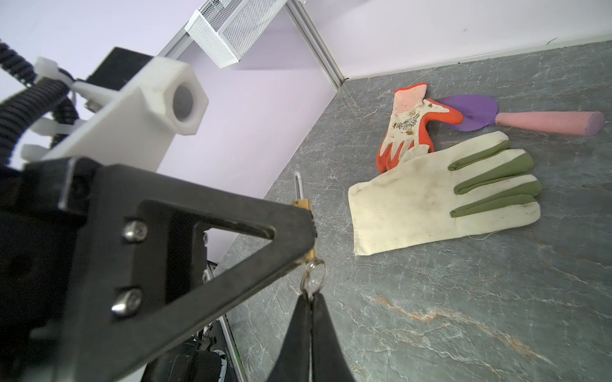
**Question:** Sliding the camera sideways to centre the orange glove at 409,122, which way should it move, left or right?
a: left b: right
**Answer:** b

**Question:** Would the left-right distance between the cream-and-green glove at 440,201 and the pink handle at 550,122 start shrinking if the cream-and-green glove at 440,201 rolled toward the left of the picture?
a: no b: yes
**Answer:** a

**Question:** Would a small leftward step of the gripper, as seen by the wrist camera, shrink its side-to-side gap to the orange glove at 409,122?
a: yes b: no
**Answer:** b

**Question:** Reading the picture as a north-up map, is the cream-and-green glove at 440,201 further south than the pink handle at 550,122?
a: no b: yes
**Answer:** b

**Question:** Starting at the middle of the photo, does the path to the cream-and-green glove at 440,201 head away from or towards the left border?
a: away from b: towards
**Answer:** a

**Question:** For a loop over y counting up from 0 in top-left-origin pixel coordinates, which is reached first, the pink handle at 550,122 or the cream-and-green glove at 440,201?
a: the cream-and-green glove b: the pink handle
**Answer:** b

